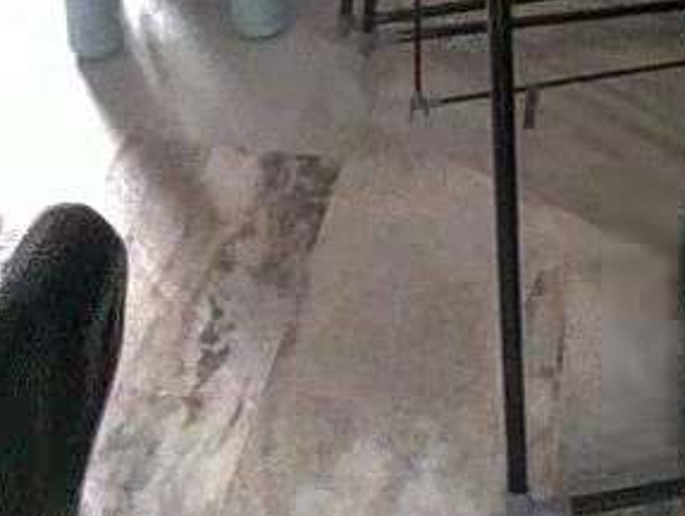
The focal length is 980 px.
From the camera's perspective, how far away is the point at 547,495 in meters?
0.89

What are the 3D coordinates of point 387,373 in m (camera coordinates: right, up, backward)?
(0.046, -0.117, -0.988)

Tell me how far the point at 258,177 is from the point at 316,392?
335mm

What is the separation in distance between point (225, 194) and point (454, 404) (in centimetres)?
40.5

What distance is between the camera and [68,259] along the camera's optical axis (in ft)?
0.29

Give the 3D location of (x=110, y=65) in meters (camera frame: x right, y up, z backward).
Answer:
(-0.332, 0.276, -1.374)

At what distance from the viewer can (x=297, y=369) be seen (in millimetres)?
997

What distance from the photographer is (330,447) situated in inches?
36.69

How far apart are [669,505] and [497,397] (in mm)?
189

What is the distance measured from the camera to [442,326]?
1030mm

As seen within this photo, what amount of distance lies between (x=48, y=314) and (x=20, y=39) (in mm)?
1461

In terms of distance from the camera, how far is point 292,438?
0.94 meters

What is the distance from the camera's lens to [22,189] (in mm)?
1201

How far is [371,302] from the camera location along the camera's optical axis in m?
1.06

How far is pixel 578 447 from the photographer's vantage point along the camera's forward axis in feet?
3.02

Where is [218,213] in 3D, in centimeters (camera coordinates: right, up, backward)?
(-14.9, 5.4, -116.0)

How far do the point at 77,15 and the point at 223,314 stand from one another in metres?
0.55
